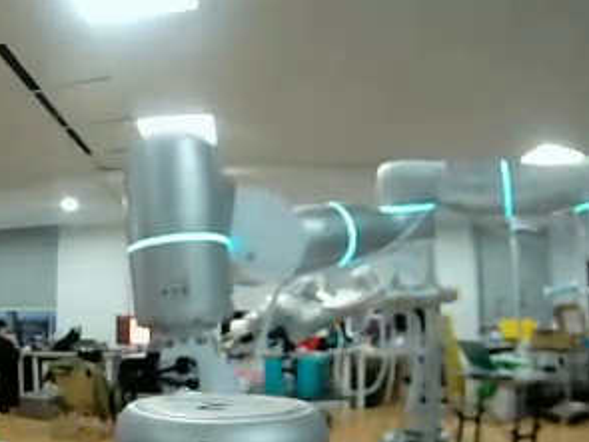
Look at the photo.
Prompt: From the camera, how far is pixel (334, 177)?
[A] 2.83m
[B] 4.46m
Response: B

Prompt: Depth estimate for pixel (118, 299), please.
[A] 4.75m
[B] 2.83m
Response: A

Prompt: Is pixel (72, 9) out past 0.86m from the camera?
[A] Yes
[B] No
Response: A

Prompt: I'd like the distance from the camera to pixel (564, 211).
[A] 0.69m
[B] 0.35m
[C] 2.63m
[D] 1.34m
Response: A

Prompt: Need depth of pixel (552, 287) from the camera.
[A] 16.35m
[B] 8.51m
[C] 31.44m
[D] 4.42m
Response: D

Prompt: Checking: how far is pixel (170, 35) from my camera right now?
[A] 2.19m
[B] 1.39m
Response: A

